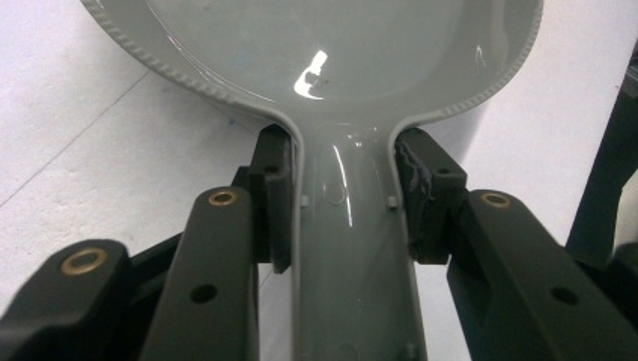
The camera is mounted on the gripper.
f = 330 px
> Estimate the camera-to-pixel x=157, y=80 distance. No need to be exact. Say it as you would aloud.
fourteen centimetres
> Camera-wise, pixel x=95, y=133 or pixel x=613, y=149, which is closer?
pixel x=95, y=133
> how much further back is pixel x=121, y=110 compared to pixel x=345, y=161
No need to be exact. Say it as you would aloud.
four centimetres
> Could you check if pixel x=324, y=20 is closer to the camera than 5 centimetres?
nope
